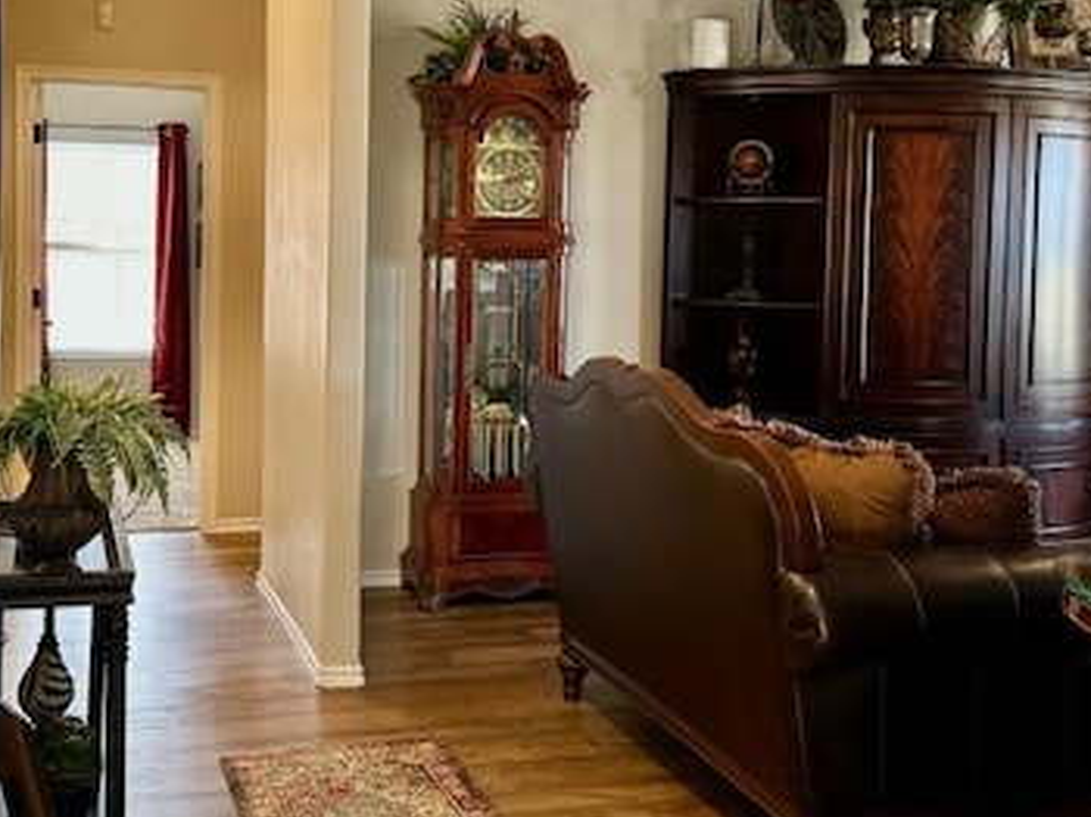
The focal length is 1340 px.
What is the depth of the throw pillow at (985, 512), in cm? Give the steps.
Edge pixels: (930, 508), (1042, 508)
True span ≈ 24.5 cm
Span in the image = 1042 − 930 = 112 px
Depth = focal length × true span / span in the image = 1340 × 24.5 / 112 = 293.1 cm
